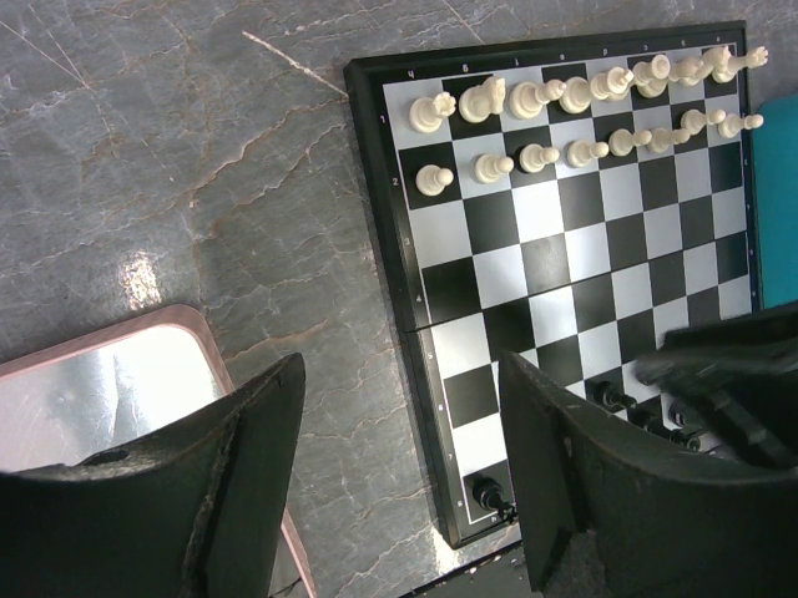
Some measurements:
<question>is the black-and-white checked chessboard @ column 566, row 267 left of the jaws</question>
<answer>No</answer>
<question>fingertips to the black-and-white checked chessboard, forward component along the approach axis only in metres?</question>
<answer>0.125 m</answer>
